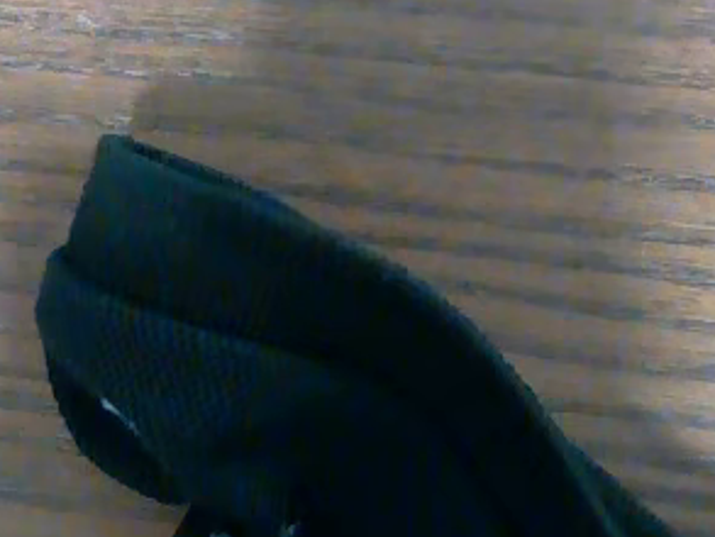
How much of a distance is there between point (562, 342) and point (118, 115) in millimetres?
62

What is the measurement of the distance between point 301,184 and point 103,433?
0.039 metres

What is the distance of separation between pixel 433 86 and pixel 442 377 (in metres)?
0.036

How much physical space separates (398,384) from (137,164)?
0.136 feet

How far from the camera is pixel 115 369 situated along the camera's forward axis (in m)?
0.093

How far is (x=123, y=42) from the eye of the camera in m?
0.096

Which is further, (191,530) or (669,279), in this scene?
(669,279)

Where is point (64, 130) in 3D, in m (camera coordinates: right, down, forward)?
(-0.037, -0.017, 0.095)

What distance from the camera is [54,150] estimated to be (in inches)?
3.74

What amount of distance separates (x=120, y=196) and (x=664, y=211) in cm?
6.7

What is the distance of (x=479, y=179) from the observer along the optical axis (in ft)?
0.329

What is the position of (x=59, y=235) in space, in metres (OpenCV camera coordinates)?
(-0.037, -0.004, 0.095)

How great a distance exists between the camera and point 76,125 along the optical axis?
0.095 m

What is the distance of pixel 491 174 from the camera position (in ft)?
0.330

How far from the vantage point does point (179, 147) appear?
0.317ft

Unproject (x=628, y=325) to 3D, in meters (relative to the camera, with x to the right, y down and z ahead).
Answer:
(0.033, 0.007, 0.102)

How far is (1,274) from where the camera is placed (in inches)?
3.72

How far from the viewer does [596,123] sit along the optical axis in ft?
0.334
